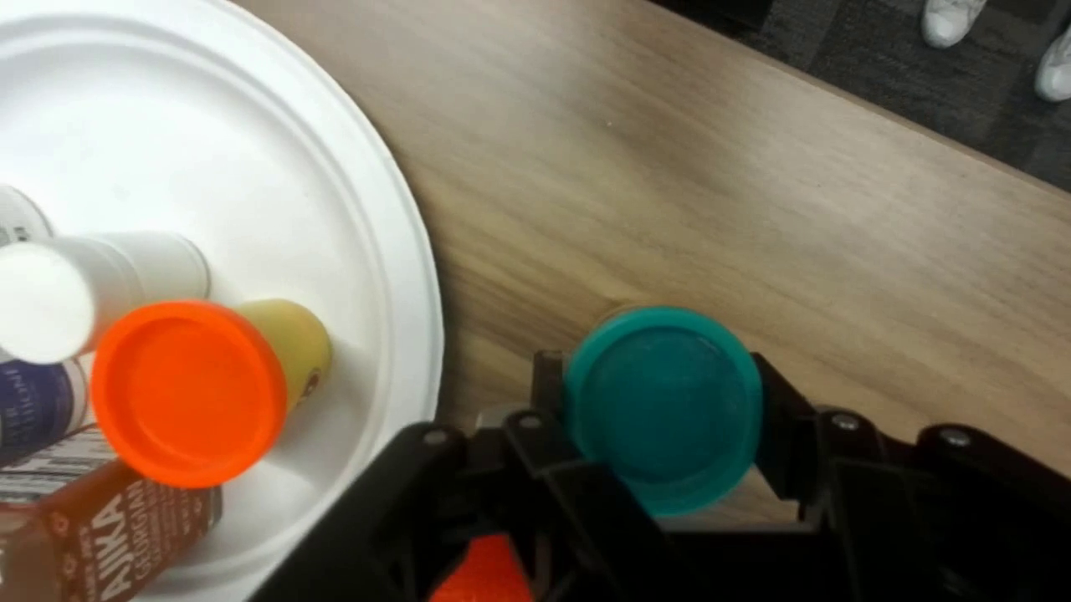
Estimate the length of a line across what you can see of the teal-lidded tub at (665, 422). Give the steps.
True span ≈ 5.0 cm
Edge pixels: (589, 333), (745, 473)
Span in pixels = √((745 − 589)² + (473 − 333)²) = 210 px
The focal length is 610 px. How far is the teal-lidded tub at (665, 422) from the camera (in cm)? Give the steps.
Distance = focal length × true span / span in pixels = 610 × 5.0 / 210 = 14.5 cm
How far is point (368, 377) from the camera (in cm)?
21.1
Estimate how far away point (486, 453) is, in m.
0.121
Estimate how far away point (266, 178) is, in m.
0.205
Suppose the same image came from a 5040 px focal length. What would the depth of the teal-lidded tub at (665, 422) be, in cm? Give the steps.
Distance = focal length × true span / span in pixels = 5040 × 5.0 / 210 = 120.0 cm
